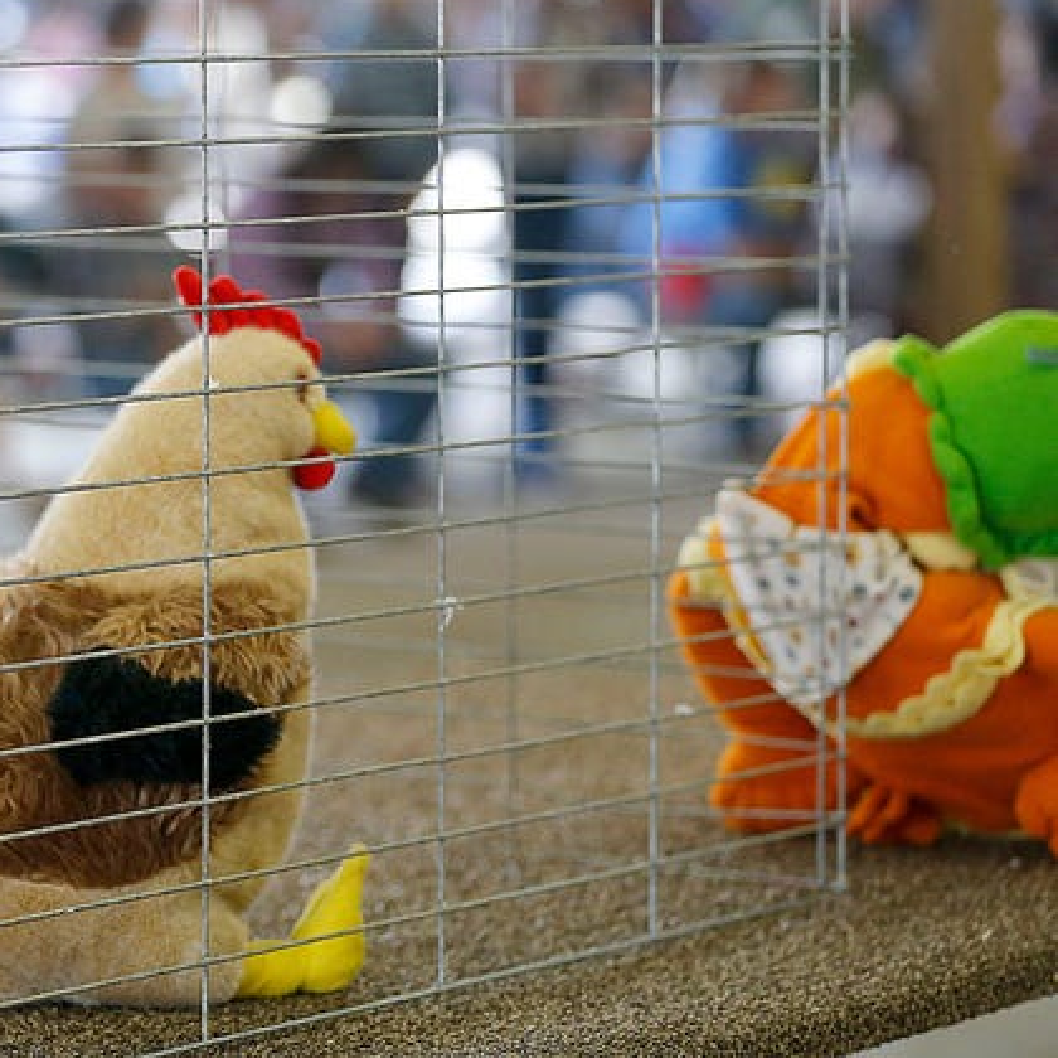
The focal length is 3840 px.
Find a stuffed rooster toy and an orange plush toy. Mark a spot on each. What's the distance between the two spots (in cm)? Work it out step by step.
Stuffed rooster toy: at (71, 711), depth ≈ 147.1 cm
Orange plush toy: at (895, 598), depth ≈ 172.2 cm
Gap in the image plane ≈ 36.1 cm
Depth gap = 172.2 − 147.1 = 25.1 cm
Total distance = √(gap in the image plane² + depth gap²) = √(36.1² + 25.1²) = 44.0 cm
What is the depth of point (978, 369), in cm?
174.7
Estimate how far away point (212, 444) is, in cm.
153.7
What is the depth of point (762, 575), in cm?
172.8
